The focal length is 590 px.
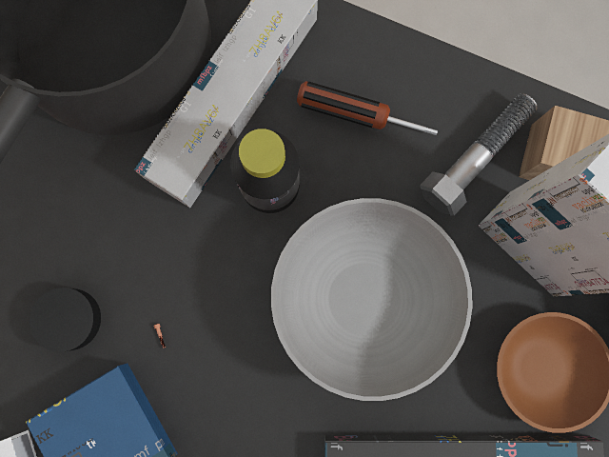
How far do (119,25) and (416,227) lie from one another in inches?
11.82

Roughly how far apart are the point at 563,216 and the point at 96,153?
358 mm

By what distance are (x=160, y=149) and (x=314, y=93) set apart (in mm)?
129

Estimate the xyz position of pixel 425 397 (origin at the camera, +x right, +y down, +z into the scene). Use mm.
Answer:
(95, 132, 462)

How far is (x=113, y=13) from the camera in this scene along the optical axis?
502 mm

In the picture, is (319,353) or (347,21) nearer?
(319,353)

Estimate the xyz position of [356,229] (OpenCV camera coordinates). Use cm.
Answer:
(4.0, 0.1, 46.1)

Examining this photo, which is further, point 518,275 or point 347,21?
point 347,21

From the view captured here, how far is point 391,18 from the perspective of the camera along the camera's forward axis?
120.9 centimetres

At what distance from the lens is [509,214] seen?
41.4 cm

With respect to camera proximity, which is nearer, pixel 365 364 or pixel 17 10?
pixel 365 364

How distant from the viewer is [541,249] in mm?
418

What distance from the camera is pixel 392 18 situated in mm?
1209

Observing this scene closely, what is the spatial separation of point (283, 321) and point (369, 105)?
18.4 cm

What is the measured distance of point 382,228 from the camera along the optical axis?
0.46 m

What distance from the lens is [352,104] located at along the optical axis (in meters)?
0.47

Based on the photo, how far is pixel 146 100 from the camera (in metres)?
0.44

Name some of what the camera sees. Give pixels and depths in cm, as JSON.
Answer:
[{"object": "bottle", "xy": [266, 170], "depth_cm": 38.4}, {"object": "bolt", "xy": [476, 157], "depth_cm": 46.3}, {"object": "bowl", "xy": [371, 299], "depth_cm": 46.8}, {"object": "screwdriver", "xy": [349, 107], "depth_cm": 47.2}]
